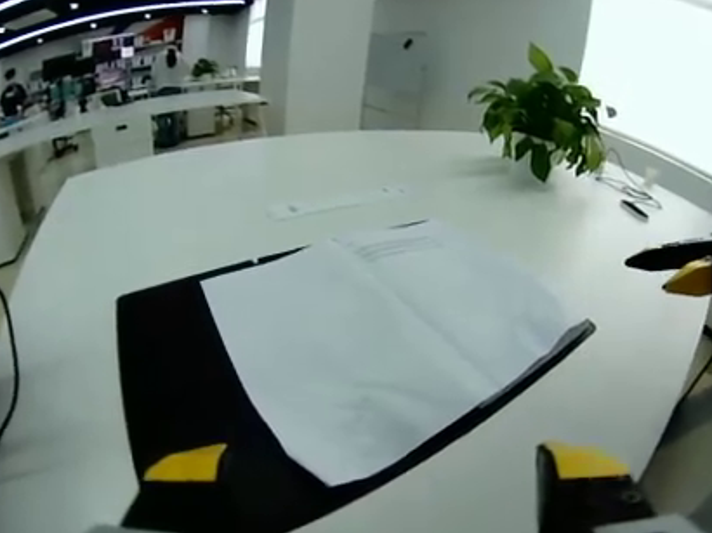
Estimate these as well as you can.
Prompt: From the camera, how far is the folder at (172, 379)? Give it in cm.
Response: The folder at (172, 379) sits about 28.7 centimetres away.

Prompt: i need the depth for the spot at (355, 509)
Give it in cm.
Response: Roughly 20.5 centimetres from the viewpoint.

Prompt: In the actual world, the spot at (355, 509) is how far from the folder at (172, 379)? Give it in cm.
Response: I'd say 19.2 centimetres.

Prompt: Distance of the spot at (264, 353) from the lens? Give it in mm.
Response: 322 millimetres, roughly.

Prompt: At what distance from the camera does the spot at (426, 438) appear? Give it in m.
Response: Roughly 0.250 metres.

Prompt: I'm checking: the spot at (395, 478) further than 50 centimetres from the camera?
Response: No.

